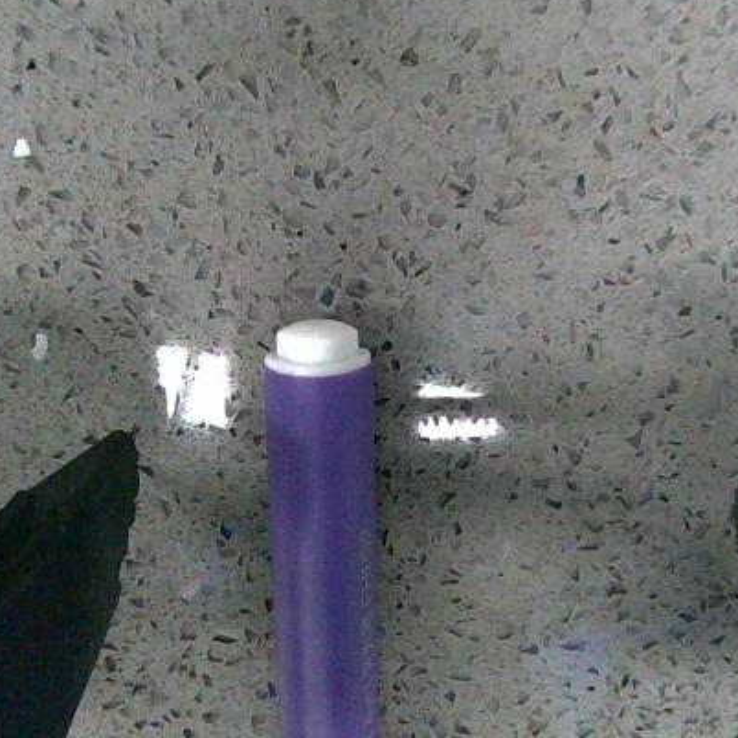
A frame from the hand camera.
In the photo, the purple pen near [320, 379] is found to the left of the gripper.
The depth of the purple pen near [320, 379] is four inches.
